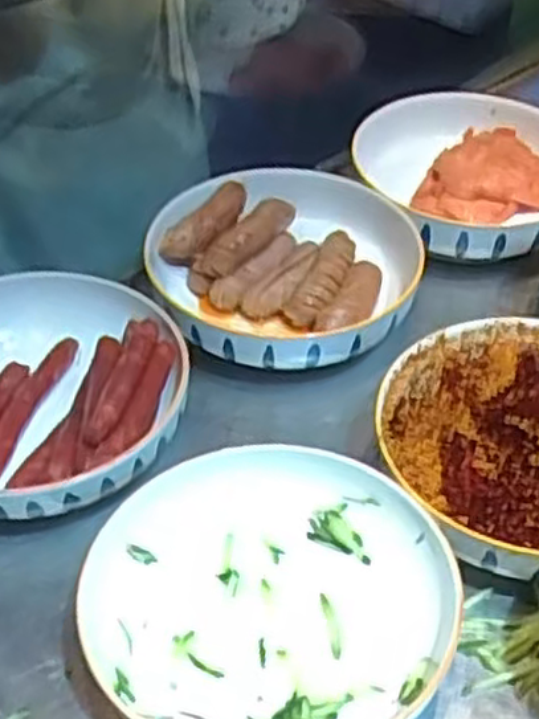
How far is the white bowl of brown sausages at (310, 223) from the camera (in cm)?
79.0
